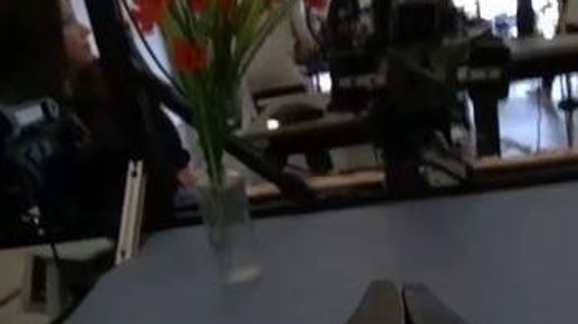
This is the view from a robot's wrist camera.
The range from the camera to point [515, 42] is 1288 mm.
The camera is separated from point [285, 190] by 769 mm.
Between point [313, 210] and point [504, 319], the one that comes first in depth is point [504, 319].
The segment joining point [443, 147] and point [285, 190] has a length of 228 mm.
